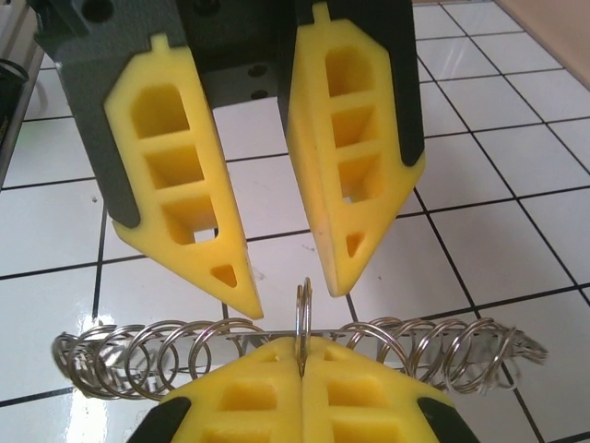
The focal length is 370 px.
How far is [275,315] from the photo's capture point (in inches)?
11.35

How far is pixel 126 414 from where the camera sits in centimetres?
24.5

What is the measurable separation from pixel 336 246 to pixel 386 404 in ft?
0.119

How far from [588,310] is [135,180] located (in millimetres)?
368

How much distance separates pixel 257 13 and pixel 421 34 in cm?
54.3

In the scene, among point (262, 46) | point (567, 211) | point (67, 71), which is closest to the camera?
point (67, 71)

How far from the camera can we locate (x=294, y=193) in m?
0.359

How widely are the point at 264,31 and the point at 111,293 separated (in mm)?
262

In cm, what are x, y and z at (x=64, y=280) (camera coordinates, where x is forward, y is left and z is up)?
(29.8, 19.0, -4.5)

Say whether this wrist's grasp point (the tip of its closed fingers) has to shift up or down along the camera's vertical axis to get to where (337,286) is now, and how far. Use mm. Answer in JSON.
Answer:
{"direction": "up", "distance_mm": 19}

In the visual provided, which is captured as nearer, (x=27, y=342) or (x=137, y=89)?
(x=137, y=89)

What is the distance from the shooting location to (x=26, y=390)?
0.251m

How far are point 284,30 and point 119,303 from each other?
0.264 metres

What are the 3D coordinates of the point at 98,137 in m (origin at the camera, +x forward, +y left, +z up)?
(0.076, 0.041, 0.019)

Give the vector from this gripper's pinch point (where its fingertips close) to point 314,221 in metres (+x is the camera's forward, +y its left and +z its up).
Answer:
(0.013, -0.004, 0.035)

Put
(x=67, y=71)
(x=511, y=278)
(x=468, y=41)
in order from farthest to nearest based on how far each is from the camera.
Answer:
(x=468, y=41)
(x=511, y=278)
(x=67, y=71)

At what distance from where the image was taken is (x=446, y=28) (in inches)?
21.94

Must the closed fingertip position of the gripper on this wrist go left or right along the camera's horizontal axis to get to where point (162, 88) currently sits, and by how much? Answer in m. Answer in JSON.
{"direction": "left", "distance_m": 0.030}

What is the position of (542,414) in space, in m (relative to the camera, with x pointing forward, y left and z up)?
(0.256, -0.176, -0.134)

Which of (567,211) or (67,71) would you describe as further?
(567,211)

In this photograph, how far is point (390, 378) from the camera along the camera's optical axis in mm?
69

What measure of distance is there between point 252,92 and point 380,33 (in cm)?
5.7

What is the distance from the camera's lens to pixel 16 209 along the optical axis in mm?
335

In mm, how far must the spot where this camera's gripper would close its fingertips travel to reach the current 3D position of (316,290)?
212

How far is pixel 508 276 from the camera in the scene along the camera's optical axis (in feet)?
1.040

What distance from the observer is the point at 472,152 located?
0.403 m
